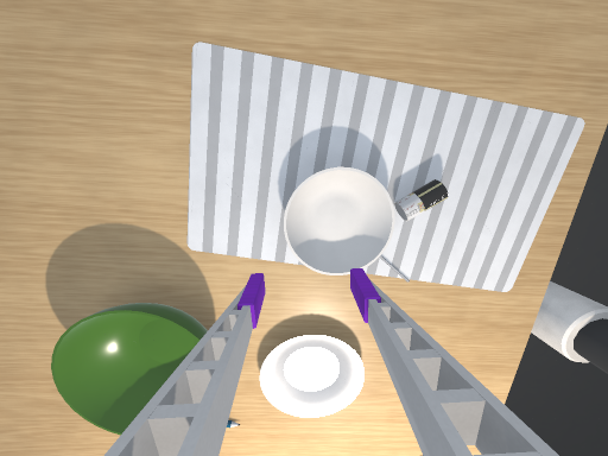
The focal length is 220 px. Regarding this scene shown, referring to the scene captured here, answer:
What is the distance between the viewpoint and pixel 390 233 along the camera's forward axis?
24.9 centimetres

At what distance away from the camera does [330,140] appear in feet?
0.82

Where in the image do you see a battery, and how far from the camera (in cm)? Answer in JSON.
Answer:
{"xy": [420, 200], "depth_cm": 24.5}

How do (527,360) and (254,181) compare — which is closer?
(254,181)

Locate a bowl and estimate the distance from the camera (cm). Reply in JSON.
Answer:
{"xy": [339, 221], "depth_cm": 27.0}

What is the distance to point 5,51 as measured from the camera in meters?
0.22

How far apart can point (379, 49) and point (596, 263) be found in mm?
1811

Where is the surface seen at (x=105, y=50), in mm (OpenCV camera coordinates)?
(-198, -177, 222)

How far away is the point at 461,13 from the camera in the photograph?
223 millimetres

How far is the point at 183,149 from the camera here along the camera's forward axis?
248mm

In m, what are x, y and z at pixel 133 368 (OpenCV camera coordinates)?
(-0.237, 0.195, 0.309)

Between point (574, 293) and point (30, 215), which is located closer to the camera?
point (30, 215)

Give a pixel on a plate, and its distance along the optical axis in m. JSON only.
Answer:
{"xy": [311, 375], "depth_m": 0.332}

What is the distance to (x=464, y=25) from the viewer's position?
22.6 centimetres

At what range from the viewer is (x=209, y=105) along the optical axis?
23.7 cm

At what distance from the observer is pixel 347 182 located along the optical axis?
25.0 cm

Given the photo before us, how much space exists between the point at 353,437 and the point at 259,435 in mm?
157

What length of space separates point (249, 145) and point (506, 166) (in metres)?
0.30

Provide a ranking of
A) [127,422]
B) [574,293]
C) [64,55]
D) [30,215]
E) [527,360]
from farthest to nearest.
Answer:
[527,360] > [574,293] > [127,422] > [30,215] > [64,55]

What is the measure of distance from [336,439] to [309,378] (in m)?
0.15
